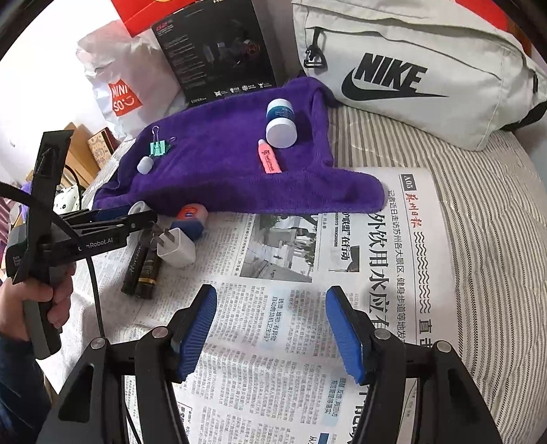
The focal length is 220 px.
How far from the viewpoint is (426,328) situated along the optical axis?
116mm

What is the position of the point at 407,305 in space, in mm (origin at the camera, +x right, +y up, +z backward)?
(96, -58, -131)

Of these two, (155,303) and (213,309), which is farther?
(155,303)

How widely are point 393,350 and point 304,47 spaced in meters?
0.37

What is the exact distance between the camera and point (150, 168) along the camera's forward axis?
1.025 ft

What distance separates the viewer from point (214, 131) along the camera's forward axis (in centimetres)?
32.8

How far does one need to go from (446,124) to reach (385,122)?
0.09 meters

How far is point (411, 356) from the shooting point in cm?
6.2

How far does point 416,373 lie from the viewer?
0.06 meters

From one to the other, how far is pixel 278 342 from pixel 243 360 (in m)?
0.03

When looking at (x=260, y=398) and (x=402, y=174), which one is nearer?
(x=260, y=398)

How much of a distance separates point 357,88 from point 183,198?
26.0 centimetres

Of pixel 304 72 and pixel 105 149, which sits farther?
pixel 105 149

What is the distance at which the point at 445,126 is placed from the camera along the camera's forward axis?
0.651 feet

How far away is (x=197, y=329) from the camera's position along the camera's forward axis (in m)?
0.08

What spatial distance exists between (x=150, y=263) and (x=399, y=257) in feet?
0.75

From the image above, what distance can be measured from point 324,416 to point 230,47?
0.51 m

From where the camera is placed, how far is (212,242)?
208 millimetres

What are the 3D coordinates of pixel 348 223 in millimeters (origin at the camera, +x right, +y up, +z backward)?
(64, -1, -183)

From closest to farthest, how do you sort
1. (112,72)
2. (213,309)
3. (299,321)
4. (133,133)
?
(213,309) → (299,321) → (112,72) → (133,133)

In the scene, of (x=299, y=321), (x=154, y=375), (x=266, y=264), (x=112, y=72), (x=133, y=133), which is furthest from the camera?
(x=133, y=133)

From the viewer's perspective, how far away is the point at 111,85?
0.32m

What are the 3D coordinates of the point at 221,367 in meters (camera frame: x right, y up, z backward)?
(-0.037, -0.104, -0.132)
